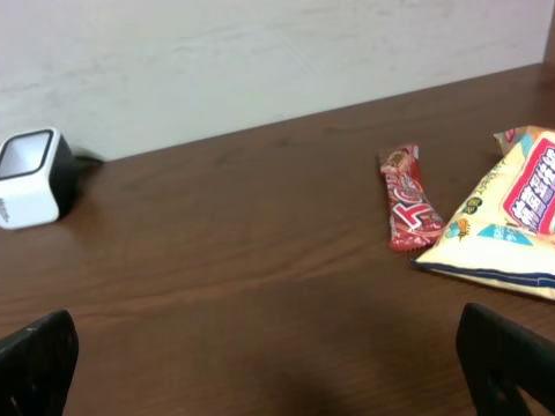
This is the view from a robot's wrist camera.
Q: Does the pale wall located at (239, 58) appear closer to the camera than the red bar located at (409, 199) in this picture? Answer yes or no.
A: no
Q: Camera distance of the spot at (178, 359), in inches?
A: 11.0 in
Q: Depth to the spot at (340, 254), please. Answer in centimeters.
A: 34.1 cm
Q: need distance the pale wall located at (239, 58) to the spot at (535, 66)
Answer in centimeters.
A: 46.9 cm
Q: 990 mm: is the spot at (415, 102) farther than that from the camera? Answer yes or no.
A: no
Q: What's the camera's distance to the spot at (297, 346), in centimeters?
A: 27.3 cm
